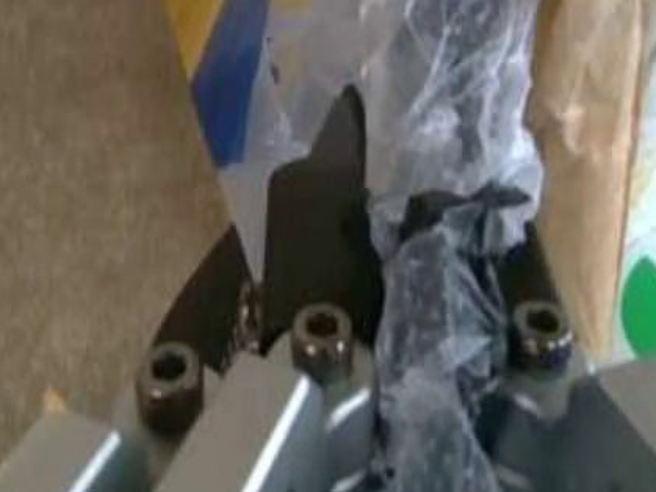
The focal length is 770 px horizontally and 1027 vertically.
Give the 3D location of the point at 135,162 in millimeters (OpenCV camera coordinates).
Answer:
(-137, -45, 537)

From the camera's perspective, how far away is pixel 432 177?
122 mm

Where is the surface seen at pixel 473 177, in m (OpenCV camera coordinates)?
(0.023, -0.008, 0.121)

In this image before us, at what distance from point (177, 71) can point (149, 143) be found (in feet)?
0.20

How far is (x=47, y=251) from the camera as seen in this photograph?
0.48m

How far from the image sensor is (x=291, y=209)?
0.412ft

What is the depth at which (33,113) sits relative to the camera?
0.51 metres

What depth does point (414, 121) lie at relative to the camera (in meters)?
0.12

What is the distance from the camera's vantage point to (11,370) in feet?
1.44

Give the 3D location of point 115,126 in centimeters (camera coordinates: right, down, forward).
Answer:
(-15.3, -6.5, 53.9)

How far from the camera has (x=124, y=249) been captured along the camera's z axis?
1.659 feet

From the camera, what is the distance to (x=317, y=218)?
12.4cm

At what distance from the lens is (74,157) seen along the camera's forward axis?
0.51 meters
